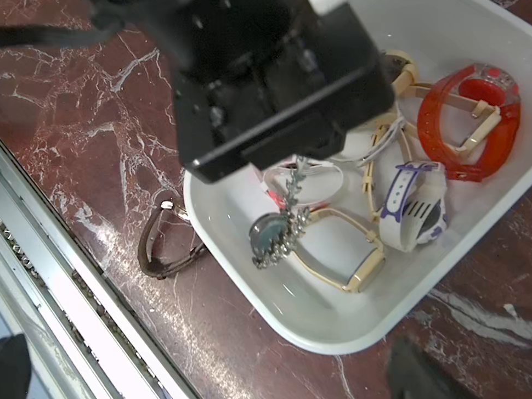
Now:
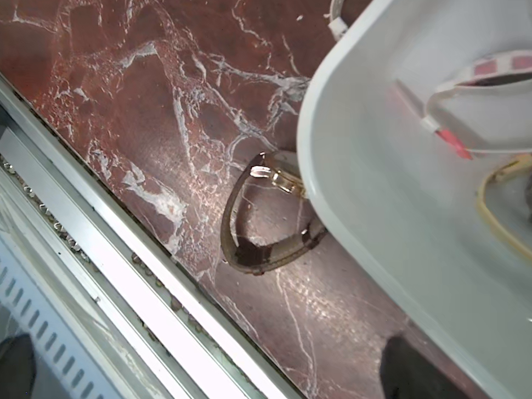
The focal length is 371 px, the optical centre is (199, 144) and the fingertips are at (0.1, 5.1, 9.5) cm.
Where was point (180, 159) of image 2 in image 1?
[119, 201]
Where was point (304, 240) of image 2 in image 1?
[192, 254]
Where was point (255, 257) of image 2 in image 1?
[160, 267]
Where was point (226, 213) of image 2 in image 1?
[144, 239]
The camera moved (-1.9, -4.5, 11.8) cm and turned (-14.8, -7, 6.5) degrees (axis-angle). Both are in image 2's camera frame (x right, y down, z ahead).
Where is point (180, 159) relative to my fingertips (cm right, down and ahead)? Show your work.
In image 1: (119, 201)
Lens distortion: small, but non-square pixels can throw off triangulation
Depth ≈ 24.7 cm
Right of the camera = (x − centre x) × depth ÷ focal length = (180 − 199) × 24.7 ÷ 371 = -1.3 cm
Down from the camera = (y − centre y) × depth ÷ focal length = (159 − 144) × 24.7 ÷ 371 = 1.0 cm
Offset = (right, down, depth) − fingertips = (-1.3, 1.0, 24.7) − (0.1, 5.1, 9.5) = (-1.4, -4.1, 15.2) cm
Between the fingers? no
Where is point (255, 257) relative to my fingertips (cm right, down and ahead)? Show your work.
In image 1: (160, 267)
Lens distortion: small
With the camera's turn undone = (160, 267) rotated by (14.8, 7, -6.5) degrees = (215, 168)
Parallax in y = 168 − 257 = -89 px
Pixels from centre = 168 − 144 = 24 px
Depth = (focal length × move down − pixels from centre × move ahead) ÷ parallax = (371 × (-4.5) − 24 × 11.8) ÷ (-89) = (-1669.5 − 283.2) ÷ (-89) = -1952.7 ÷ (-89) = 21.9 cm
Right of the camera ≈ 3.3 cm
Down from the camera ≈ 6.2 cm
Offset = (right, down, depth) − fingertips = (3.3, 6.2, 21.9) − (0.1, 5.1, 9.5) = (3.2, 1.1, 12.4) cm
Between the fingers? no
